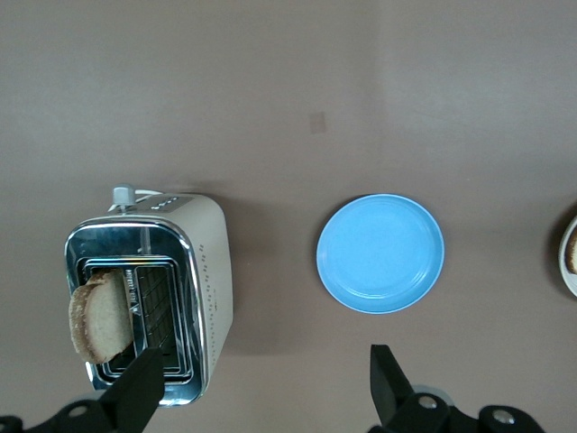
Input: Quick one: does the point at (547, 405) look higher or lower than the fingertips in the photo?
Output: lower
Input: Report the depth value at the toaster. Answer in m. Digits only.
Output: 0.418
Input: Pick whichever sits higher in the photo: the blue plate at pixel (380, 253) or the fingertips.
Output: the blue plate at pixel (380, 253)
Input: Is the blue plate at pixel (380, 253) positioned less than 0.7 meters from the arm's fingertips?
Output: yes
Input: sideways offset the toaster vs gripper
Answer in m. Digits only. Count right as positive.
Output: -0.094
